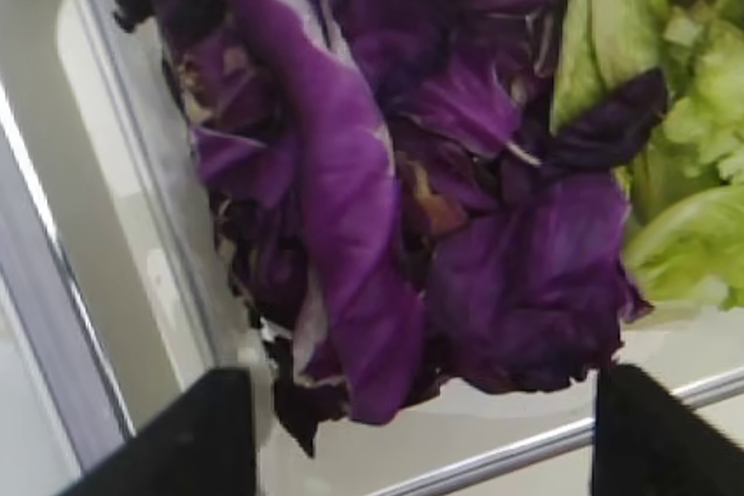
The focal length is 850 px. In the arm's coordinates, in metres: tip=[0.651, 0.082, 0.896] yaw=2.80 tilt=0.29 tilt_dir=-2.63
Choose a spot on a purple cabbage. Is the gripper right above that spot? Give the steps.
Purple cabbage: at (383, 203)
Where the gripper would land: (364, 317)
Offset right in the image ≈ 0.004 m
Offset up in the image ≈ 0.025 m
Image right, in the arm's axes = (cos(yaw), sin(yaw)) = (cos(2.80), sin(2.80)) = (-0.942, 0.335)
Image up, in the arm's axes = (-sin(yaw), cos(yaw)) = (-0.335, -0.942)
Move = offset right × image right + offset up × image up = 0.004 × (-0.942, 0.335) + 0.025 × (-0.335, -0.942) = (-0.012, -0.022) m
Goal = tip + move = (0.651, 0.082) + (-0.012, -0.022) = (0.639, 0.060) m
Length of the move = √((-0.012)² + (-0.022)²) = 0.025 m
Lined up (within 0.02 m)? 0.025 ≥ 0.02, so no
